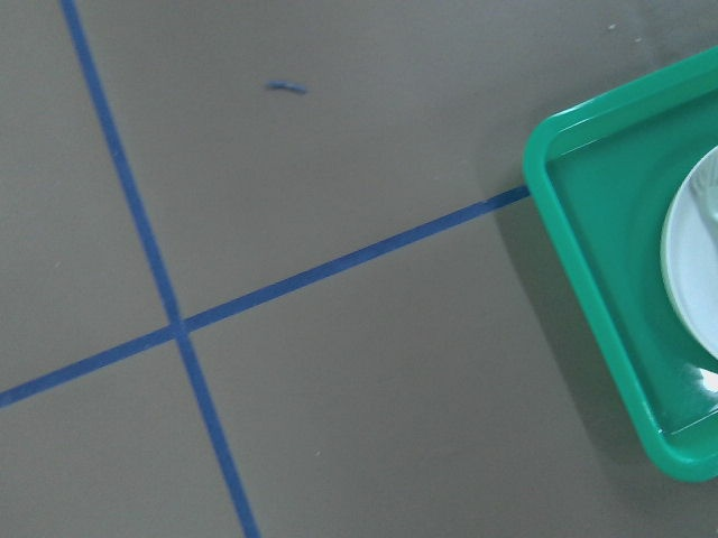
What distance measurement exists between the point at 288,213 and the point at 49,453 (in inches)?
9.08

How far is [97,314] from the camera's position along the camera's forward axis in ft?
1.18

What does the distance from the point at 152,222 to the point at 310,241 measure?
4.41 inches

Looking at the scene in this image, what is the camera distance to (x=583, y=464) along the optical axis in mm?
357

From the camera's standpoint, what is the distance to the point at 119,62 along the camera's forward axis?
0.38 metres

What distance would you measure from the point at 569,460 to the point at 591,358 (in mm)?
72

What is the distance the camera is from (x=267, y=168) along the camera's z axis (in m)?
0.37

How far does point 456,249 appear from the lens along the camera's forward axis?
370 mm

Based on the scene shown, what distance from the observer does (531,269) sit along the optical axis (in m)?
0.37

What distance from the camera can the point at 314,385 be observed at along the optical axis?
359mm

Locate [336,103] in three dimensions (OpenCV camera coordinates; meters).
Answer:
(-0.017, -0.121, 0.375)

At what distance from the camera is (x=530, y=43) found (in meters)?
0.38

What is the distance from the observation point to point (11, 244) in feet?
1.20

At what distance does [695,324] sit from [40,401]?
0.44 meters

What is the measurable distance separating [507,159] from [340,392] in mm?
203

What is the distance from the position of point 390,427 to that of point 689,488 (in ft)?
0.69

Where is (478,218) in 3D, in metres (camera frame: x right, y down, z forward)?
(0.086, -0.038, 0.373)

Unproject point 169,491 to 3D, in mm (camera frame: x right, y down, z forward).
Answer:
(-128, 149, 351)
